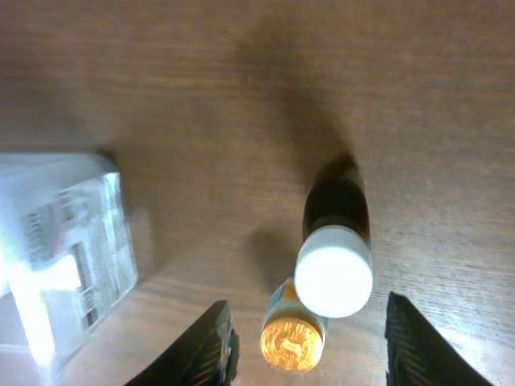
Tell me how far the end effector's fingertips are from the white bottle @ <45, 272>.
15.5 cm
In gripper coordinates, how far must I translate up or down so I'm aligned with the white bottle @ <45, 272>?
down 4.2 cm
